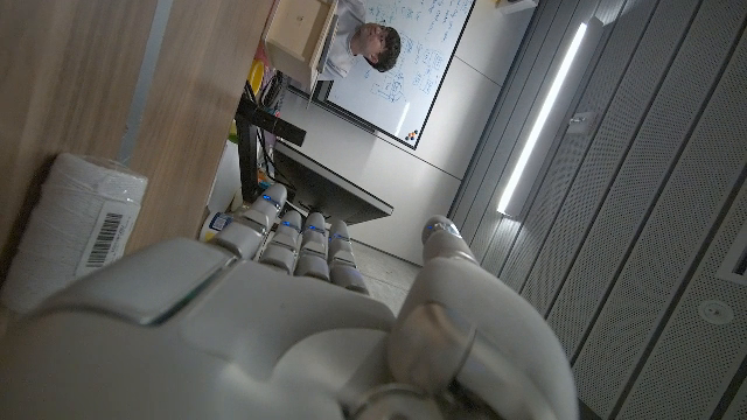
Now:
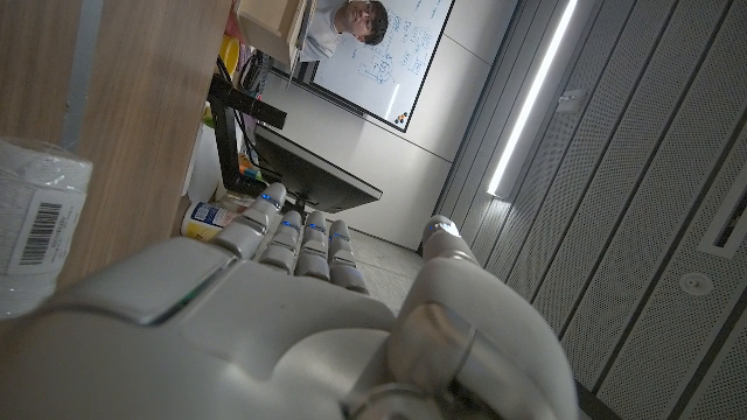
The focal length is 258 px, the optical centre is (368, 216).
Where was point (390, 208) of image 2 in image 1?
[400, 224]
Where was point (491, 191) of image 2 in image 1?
[501, 210]
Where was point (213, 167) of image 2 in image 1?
[232, 180]
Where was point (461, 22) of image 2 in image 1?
[472, 45]
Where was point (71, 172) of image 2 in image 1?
[132, 186]
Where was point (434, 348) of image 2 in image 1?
on the gripper
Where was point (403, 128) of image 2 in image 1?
[413, 145]
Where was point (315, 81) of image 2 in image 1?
[329, 98]
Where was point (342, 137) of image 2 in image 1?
[354, 152]
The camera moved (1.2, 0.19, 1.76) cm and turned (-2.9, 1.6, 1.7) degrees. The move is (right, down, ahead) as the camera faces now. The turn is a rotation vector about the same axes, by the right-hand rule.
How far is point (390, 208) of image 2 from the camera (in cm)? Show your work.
Same point in image 1: (400, 224)
Lens distortion: small
With the camera's turn undone = (400, 224) rotated by (2.9, -1.6, -1.7) degrees = (393, 210)
Shift in x = 393 − 390 = 3 px, too small to triangulate
Depth ≈ 238.3 cm
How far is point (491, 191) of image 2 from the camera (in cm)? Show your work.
Same point in image 1: (501, 210)
Lens distortion: small
With the camera's turn undone = (501, 210) rotated by (2.9, -1.6, -1.7) degrees = (492, 193)
Shift in y = 193 − 191 = 2 px, too small to triangulate
Depth ≈ 176.1 cm
